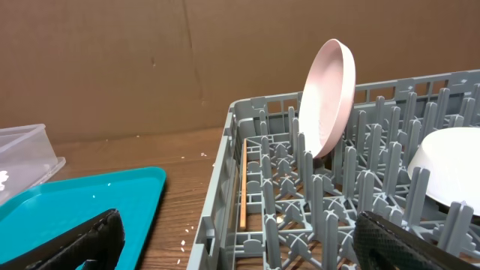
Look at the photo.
Is the separation between the wooden stick at column 244, row 152 and the tool tip below 0.6 m?
yes

Do I correct left or right to get aligned with the pale pink bowl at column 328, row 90? Use a full sentence.
The pale pink bowl is positioned to the gripper's right.

